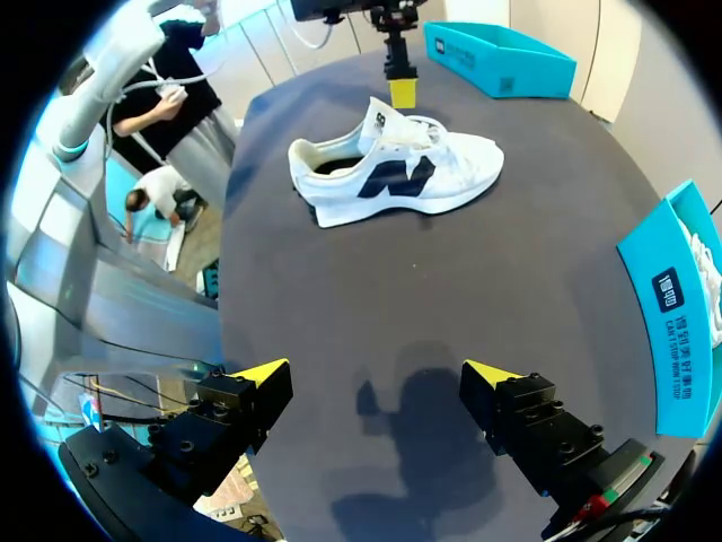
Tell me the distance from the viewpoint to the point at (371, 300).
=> That's 28.4 cm.
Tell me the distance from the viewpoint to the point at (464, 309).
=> That's 25.8 cm.
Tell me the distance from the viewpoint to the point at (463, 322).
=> That's 25.4 cm.
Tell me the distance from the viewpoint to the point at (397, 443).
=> That's 22.1 cm.
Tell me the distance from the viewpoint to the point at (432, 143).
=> That's 23.7 cm.
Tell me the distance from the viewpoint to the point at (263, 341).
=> That's 29.5 cm.
